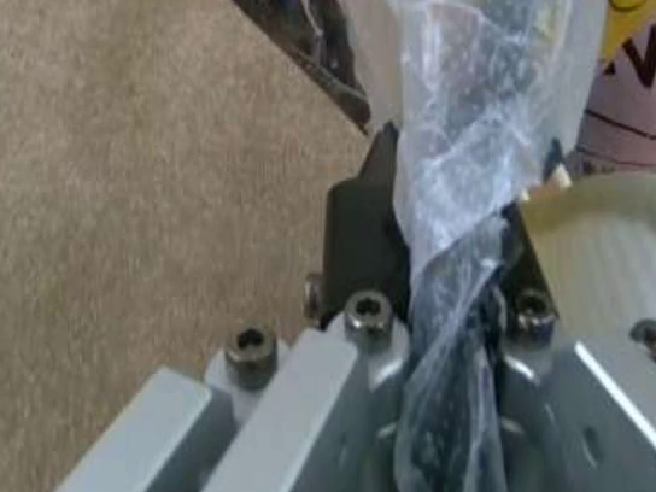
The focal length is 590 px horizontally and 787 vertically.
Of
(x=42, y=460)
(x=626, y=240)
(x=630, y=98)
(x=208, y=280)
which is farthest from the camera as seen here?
(x=208, y=280)

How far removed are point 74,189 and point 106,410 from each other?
0.12 meters

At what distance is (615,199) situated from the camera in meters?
0.14

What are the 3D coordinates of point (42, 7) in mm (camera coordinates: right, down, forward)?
(-232, -146, 480)

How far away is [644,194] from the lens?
0.462 ft

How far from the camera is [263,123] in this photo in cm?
48.3

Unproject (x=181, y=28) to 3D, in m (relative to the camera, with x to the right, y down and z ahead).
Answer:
(-0.124, -0.140, 0.500)

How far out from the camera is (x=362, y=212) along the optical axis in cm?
11.7

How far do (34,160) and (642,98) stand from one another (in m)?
0.40

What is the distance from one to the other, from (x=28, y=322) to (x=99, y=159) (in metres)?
0.10

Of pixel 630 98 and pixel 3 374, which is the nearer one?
pixel 630 98

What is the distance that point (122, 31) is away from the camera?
19.16 inches

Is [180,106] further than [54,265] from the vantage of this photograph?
Yes

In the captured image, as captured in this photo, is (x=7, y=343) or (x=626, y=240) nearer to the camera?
(x=626, y=240)

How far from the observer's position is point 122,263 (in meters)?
0.42

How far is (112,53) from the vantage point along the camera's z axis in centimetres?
47.8

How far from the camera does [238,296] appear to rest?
429 millimetres

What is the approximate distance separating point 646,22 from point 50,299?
37.2 cm

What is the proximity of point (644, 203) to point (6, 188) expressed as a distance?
16.33 inches

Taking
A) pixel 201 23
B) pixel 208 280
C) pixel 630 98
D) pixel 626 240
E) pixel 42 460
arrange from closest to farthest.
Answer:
pixel 626 240 → pixel 630 98 → pixel 42 460 → pixel 208 280 → pixel 201 23

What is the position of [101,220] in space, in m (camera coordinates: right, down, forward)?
(-0.160, -0.015, 0.429)

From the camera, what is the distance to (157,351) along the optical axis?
0.41m

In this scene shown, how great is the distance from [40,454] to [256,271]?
0.16 metres
